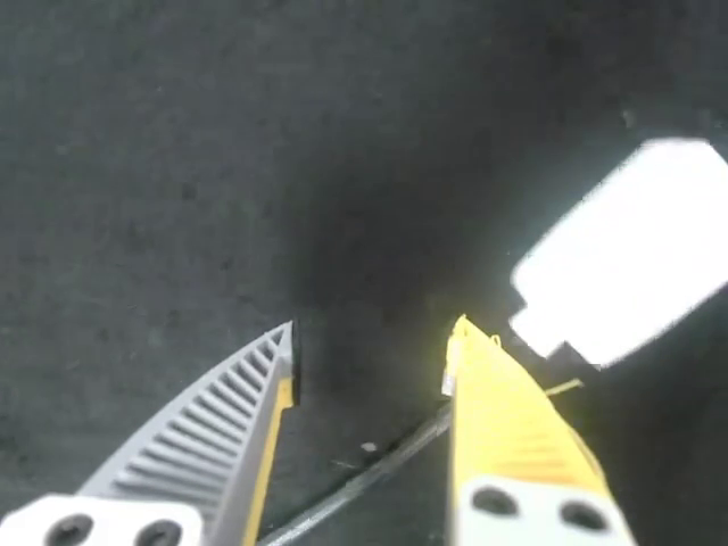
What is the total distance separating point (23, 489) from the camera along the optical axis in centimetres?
14.6

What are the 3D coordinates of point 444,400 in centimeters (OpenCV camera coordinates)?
(2.6, 3.8, 14.6)

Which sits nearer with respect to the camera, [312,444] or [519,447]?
[519,447]

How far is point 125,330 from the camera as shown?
0.14m

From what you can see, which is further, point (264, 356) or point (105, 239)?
point (105, 239)

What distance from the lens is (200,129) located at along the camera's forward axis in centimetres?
12.8

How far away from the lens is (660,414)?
14.7 cm

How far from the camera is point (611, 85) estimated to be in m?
0.13

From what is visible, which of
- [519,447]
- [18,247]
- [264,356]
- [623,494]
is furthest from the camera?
[623,494]

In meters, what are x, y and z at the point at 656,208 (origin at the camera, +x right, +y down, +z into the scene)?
(0.079, -0.014, 0.134)

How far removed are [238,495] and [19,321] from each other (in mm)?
90

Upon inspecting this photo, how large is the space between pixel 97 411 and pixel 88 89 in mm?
84

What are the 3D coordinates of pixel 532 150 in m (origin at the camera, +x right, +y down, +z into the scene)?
(0.046, -0.029, 0.132)

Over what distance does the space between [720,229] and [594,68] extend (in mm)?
54

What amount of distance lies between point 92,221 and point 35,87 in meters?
0.03

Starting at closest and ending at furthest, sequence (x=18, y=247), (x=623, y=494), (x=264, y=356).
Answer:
(x=264, y=356), (x=18, y=247), (x=623, y=494)

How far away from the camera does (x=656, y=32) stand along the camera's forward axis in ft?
0.41

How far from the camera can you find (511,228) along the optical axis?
0.14 m

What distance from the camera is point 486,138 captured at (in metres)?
0.13

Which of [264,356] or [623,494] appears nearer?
[264,356]

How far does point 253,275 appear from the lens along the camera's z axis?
13.6 cm

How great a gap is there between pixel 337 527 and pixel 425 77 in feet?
0.42
